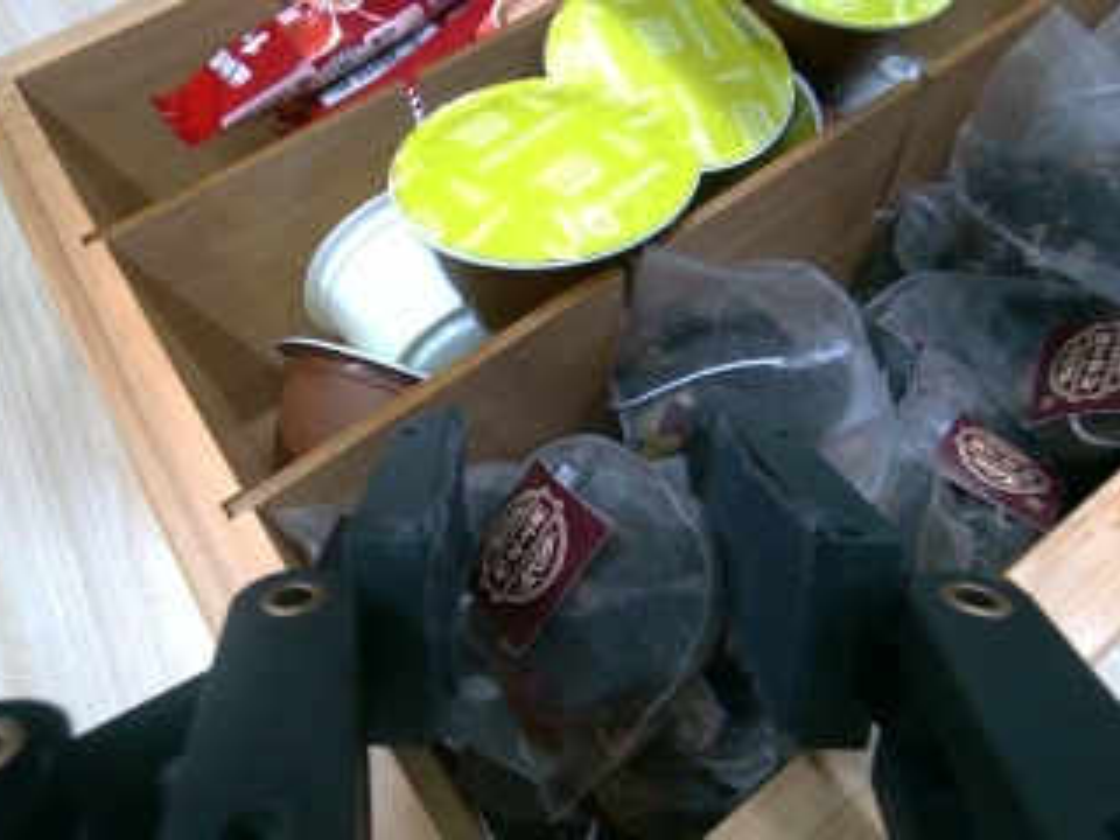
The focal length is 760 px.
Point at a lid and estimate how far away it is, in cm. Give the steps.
Location: (544, 173)
Opposite edges: (390, 173), (698, 173)
Span in pixels = 698 − 390 = 308 px
Physical span ≈ 5.2 cm
Distance = focal length × physical span / span in pixels = 760 × 5.2 / 308 = 12.8 cm
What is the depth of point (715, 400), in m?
0.127
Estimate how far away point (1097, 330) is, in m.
0.124
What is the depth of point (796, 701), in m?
0.071
